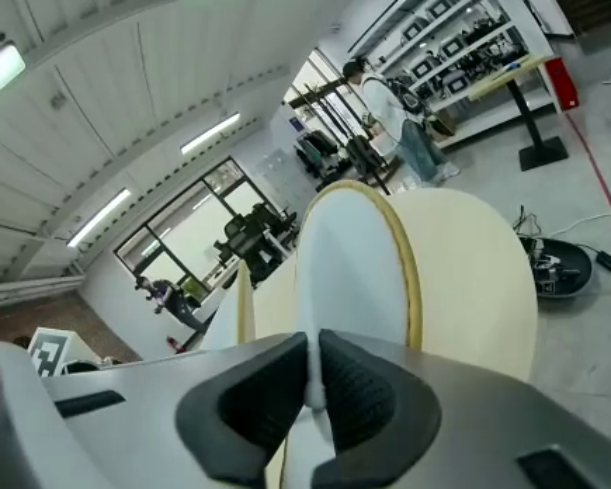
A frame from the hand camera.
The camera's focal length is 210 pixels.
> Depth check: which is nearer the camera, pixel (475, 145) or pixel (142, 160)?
pixel (475, 145)
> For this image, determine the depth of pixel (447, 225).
about 0.4 meters
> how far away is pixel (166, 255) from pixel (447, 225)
about 5.3 meters
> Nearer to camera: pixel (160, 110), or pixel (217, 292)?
pixel (160, 110)
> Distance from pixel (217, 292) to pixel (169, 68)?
about 4.2 meters
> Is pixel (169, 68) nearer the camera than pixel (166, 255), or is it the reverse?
pixel (169, 68)
